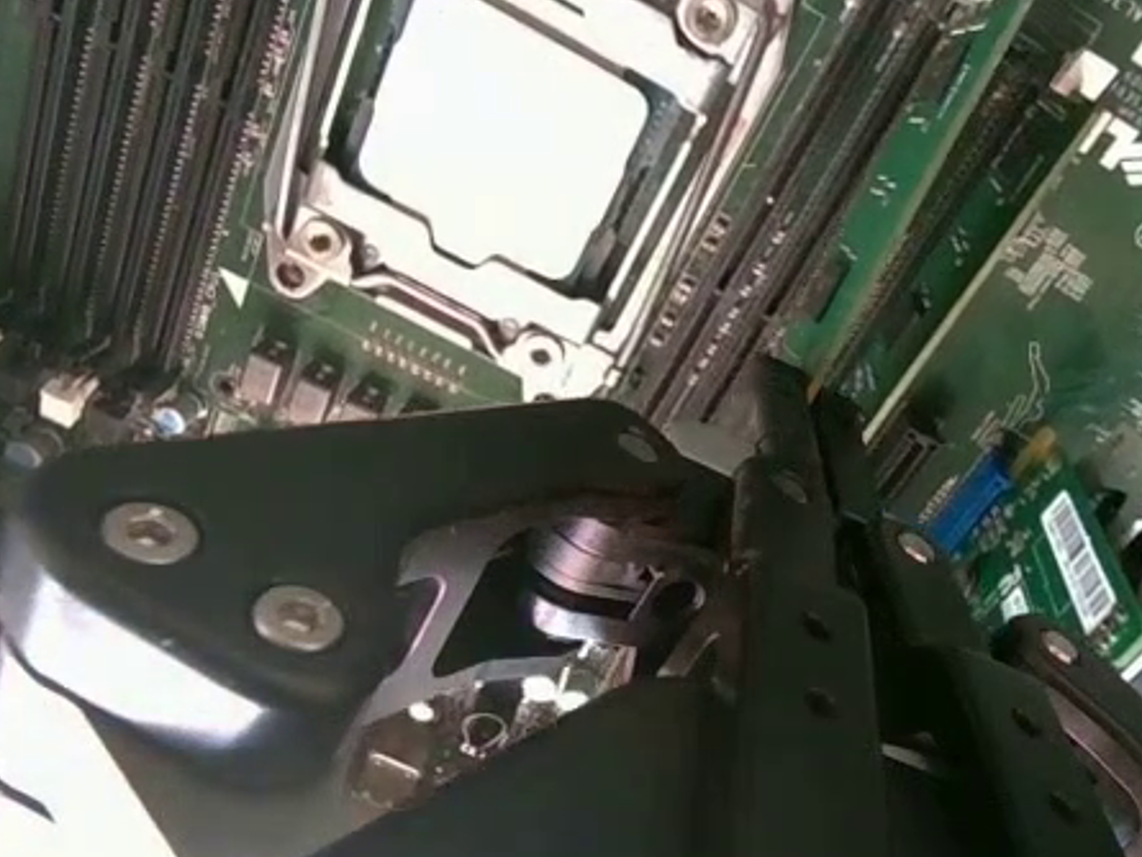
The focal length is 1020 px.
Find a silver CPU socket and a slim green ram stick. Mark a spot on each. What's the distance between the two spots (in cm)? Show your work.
Silver CPU socket: at (501, 111), depth: about 17.5 cm
Slim green ram stick: at (912, 191), depth: about 16.6 cm
Offset across the image: about 7.1 cm
Depth offset = 17.5 - 16.6 = 0.9 cm
Distance = sqrt(offset across the image^2 + depth offset^2) = sqrt(7.1^2 + 0.9^2) = 7.2 cm
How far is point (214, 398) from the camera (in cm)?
21.7
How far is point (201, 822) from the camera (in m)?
0.07
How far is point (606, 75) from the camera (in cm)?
17.2
